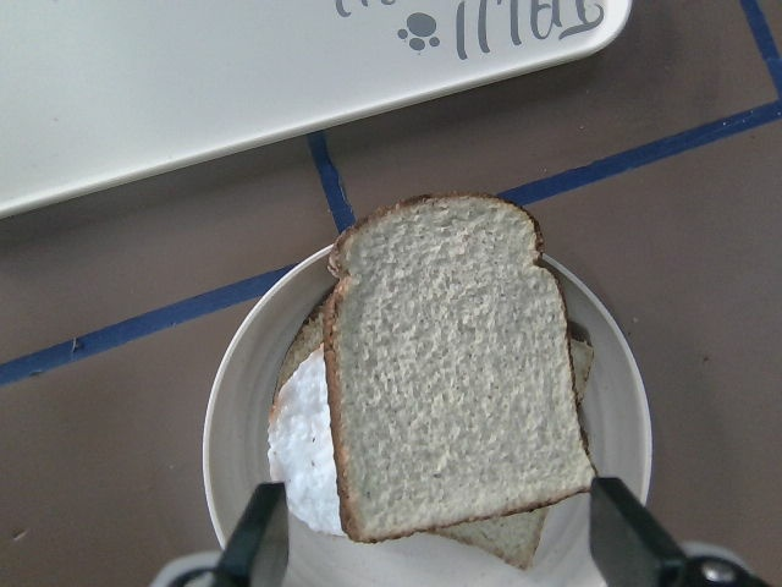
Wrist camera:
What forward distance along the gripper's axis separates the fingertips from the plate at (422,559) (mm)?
Moving straight along its axis, the tool tip reaches the level of the plate at (422,559) after 101 millimeters.
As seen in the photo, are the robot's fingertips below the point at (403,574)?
No.
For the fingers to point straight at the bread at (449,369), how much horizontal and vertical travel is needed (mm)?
Lining the jaws up with the bread at (449,369) requires a translation of 11 millimeters right and 18 millimeters up.
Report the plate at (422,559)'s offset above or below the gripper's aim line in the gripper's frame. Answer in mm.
Aligning the fingers with the plate at (422,559), as seen in the wrist camera, takes a vertical move of 80 millimeters down.
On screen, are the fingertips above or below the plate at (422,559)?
In the photo, the fingertips are above the plate at (422,559).
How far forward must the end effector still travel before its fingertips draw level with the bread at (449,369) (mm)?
The bread at (449,369) lies ahead of the gripper tips, along the gripper axis, by 76 millimeters.
